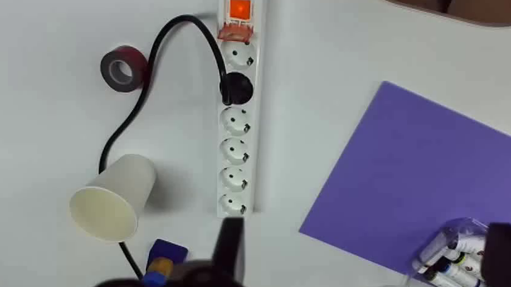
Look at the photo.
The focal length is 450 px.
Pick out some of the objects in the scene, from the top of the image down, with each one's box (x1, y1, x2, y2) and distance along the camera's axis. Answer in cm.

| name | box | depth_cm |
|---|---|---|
| black power cable | [98, 15, 231, 279] | 50.4 |
| red tape roll | [100, 46, 147, 92] | 55.0 |
| white paper cup | [69, 154, 156, 242] | 56.8 |
| white glue stick | [411, 230, 449, 273] | 62.6 |

